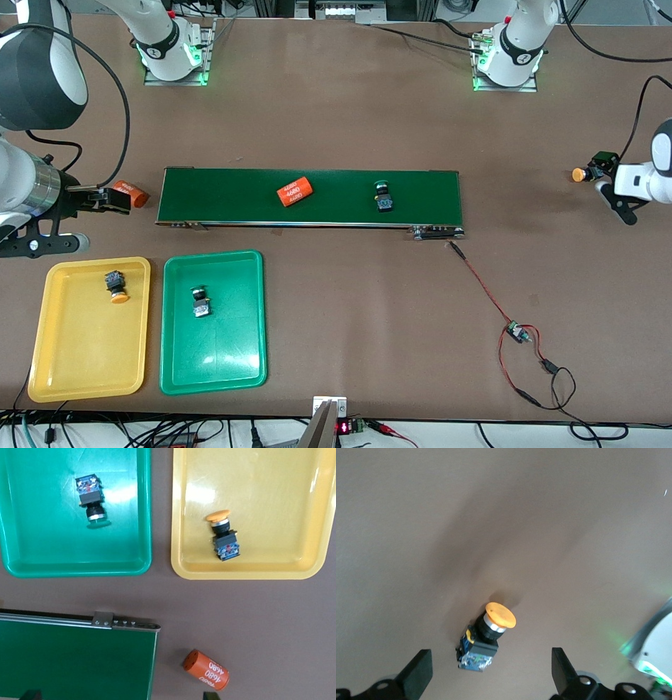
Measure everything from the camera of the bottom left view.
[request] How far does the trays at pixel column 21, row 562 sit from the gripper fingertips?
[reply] Around 398 millimeters, I'd say.
